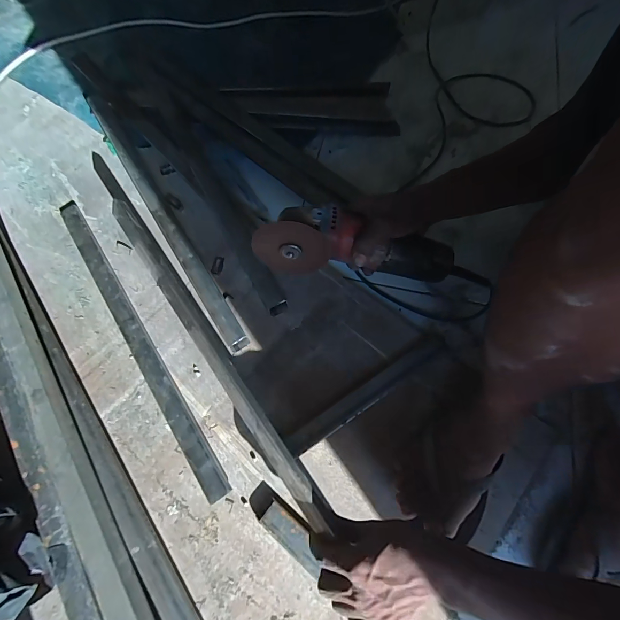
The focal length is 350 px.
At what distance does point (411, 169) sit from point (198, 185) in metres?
0.430

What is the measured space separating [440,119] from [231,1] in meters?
0.790

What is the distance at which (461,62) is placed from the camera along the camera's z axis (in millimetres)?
894

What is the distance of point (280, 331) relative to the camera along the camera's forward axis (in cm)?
57.7

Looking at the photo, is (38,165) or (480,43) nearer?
(38,165)

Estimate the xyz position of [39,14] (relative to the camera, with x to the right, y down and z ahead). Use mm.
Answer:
(-758, -830, 969)

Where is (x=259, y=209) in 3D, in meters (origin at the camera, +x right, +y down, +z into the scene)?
(-0.101, -0.201, 0.689)

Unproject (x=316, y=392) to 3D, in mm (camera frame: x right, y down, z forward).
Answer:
(10, 129, 542)

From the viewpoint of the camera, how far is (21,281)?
0.616m

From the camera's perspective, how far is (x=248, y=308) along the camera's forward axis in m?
0.603

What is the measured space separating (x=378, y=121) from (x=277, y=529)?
2.561 ft

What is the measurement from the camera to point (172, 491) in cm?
50.3

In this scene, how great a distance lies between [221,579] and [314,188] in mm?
653

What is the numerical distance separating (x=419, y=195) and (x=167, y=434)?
1.634 ft

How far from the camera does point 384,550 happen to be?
34.6cm

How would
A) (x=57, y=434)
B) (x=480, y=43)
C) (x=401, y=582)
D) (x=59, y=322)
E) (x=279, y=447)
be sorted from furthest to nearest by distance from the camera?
(x=480, y=43), (x=59, y=322), (x=57, y=434), (x=279, y=447), (x=401, y=582)

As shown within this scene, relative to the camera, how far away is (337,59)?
943 mm

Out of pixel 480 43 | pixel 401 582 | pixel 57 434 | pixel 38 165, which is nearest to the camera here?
pixel 401 582

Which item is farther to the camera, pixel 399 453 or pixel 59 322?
pixel 59 322

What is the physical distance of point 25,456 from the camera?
1.618ft

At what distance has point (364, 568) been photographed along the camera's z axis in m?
0.341

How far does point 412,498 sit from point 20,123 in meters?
1.111

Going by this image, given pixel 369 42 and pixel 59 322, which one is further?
pixel 369 42
